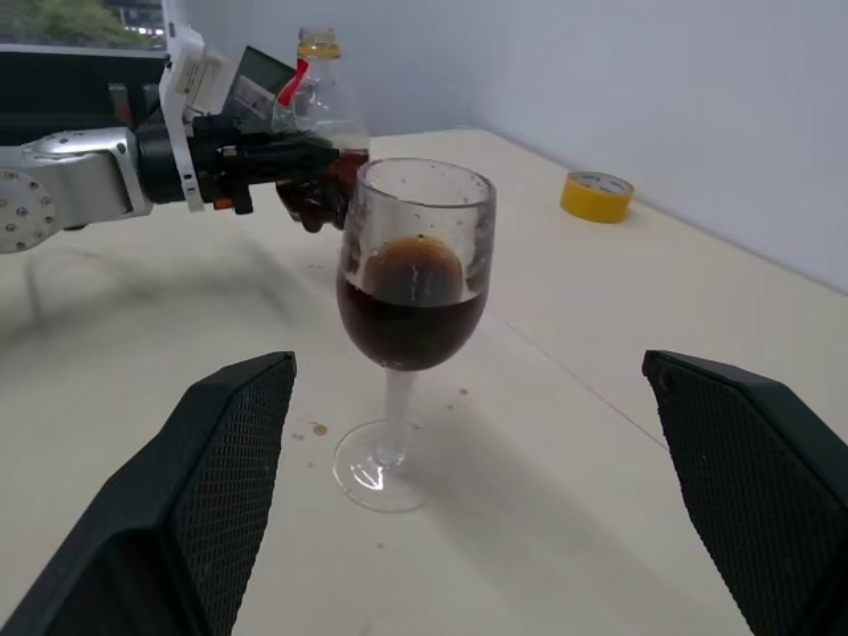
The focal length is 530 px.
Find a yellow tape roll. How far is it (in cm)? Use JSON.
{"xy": [596, 198], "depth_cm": 64.9}
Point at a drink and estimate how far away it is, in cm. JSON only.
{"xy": [407, 318], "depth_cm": 22.7}
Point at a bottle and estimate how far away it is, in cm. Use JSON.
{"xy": [316, 105], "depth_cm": 37.4}
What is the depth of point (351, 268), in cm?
23.0
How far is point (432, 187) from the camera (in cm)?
24.9
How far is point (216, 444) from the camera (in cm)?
6.8
